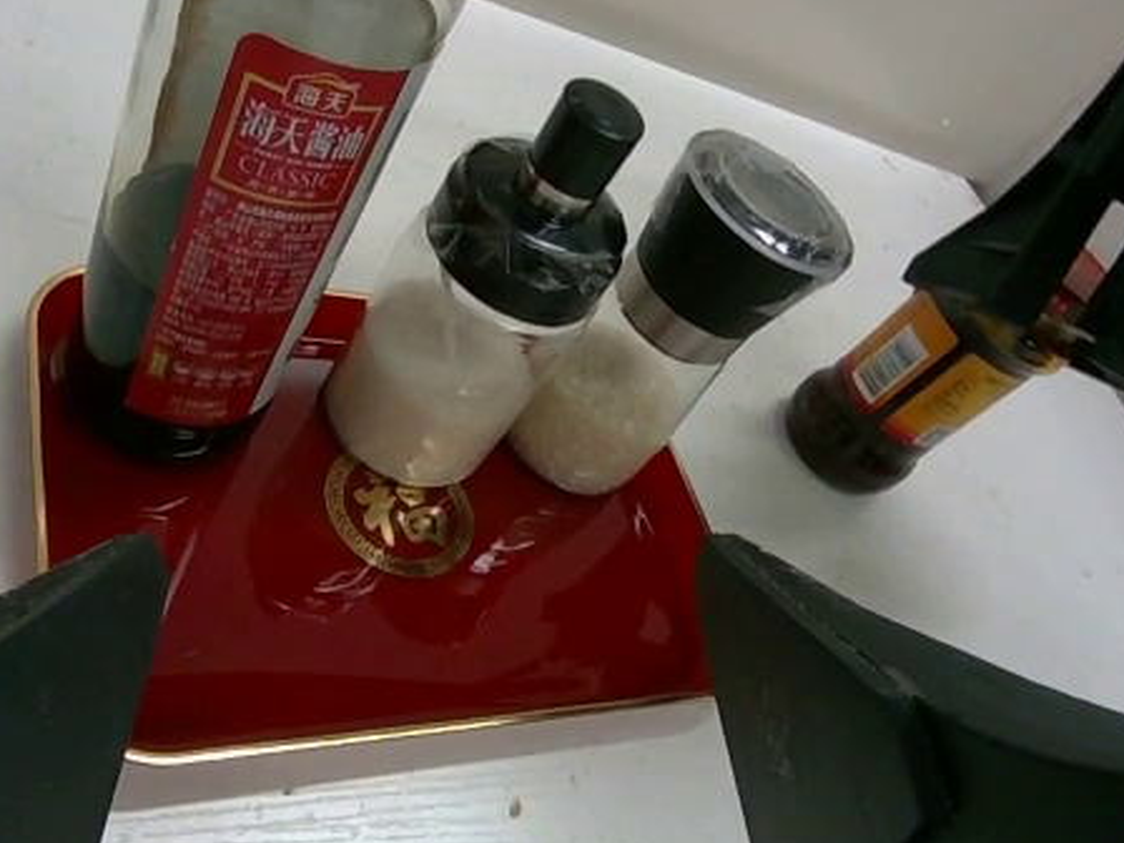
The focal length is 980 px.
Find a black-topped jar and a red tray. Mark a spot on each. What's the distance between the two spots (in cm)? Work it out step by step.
Black-topped jar: at (738, 239), depth ≈ 28.2 cm
Red tray: at (349, 608), depth ≈ 30.6 cm
Gap in the image plane ≈ 15.9 cm
Depth gap = 30.6 - 28.2 = 2.4 cm
Straight-line distance = √(gap in the image plane² + depth gap²) = √(15.9² + 2.4²) = 16.1 cm
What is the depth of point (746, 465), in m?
0.444
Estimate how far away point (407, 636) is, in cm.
30.9
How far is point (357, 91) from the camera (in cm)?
20.5
